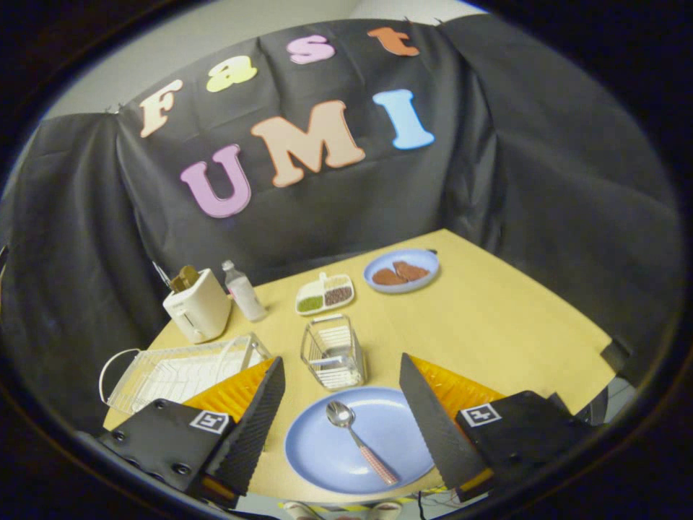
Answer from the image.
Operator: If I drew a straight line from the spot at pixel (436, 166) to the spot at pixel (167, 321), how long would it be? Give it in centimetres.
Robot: 159.5 centimetres.
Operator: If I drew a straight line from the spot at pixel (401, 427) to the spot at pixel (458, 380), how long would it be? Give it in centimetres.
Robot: 24.1 centimetres.
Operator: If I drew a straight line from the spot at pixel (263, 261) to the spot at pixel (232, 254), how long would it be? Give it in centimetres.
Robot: 15.5 centimetres.
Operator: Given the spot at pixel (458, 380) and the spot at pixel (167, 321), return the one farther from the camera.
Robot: The spot at pixel (167, 321).
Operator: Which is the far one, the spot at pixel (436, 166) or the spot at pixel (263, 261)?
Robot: The spot at pixel (263, 261).
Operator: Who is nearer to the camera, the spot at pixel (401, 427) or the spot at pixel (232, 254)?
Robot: The spot at pixel (401, 427).
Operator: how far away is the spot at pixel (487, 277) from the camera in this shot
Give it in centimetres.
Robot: 48.7 centimetres.
